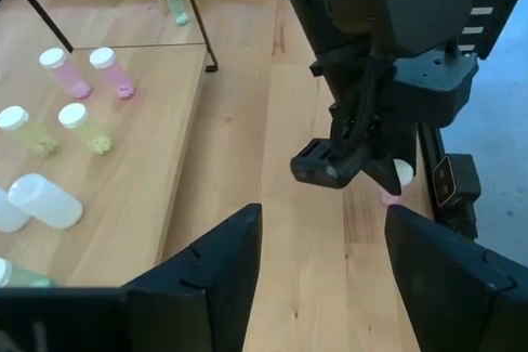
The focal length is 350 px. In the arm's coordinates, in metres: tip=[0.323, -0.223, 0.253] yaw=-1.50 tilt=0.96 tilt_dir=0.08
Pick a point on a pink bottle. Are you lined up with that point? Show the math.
Pink bottle: at (54, 59)
Going straight down, the gripper lands at: (310, 346)
Offset right in the picture ≈ -0.283 m
Offset up in the picture ≈ 0.278 m
Picture right, in the arm's axes = (cos(yaw), sin(yaw)) = (cos(-1.50), sin(-1.50)) = (0.071, -0.997)
Picture up, in the arm's axes = (-sin(yaw), cos(yaw)) = (0.997, 0.071)
Move = offset right * picture right + offset up * picture up = -0.283 * (0.071, -0.997) + 0.278 * (0.997, 0.071) = (0.257, 0.302) m
Target = tip + move = (0.323, -0.223) + (0.257, 0.302) = (0.580, 0.079) m
Distance to move = sqrt(0.257^2 + 0.302^2) = 0.397 m
Lined up (within 0.02 m)? 0.397 >= 0.02, so no
